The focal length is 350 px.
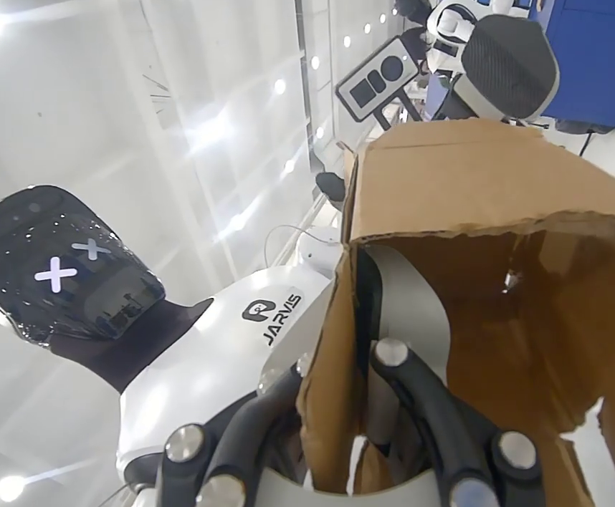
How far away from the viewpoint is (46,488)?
301.4 centimetres

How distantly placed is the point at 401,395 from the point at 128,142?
4.204 meters

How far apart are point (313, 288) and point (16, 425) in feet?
12.192

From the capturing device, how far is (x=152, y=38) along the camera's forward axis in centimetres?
377.2

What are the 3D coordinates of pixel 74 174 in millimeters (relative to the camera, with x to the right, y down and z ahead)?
(-2119, -729, 3340)

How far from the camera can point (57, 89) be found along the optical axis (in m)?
3.134

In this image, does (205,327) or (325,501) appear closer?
(325,501)

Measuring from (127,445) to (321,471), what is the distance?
1.113ft

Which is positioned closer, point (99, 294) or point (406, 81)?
point (406, 81)

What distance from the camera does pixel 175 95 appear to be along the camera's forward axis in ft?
13.373

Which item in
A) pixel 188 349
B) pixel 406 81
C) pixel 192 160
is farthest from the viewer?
pixel 192 160

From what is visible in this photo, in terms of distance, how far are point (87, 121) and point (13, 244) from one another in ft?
11.866

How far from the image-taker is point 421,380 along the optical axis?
75mm

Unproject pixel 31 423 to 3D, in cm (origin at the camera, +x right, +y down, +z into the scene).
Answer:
(-234.5, 143.9, 293.4)

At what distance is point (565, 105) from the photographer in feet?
3.513

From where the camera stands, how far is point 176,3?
3.901 metres

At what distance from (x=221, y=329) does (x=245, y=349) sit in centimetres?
4.2

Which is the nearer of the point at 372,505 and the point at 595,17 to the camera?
the point at 372,505

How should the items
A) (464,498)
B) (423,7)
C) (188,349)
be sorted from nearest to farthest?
1. (464,498)
2. (188,349)
3. (423,7)

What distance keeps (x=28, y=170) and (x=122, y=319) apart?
3.475 metres

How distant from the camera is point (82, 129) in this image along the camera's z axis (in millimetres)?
3334

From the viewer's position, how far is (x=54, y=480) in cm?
307.5

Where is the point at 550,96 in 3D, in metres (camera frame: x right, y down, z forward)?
(0.125, -0.081, 0.166)
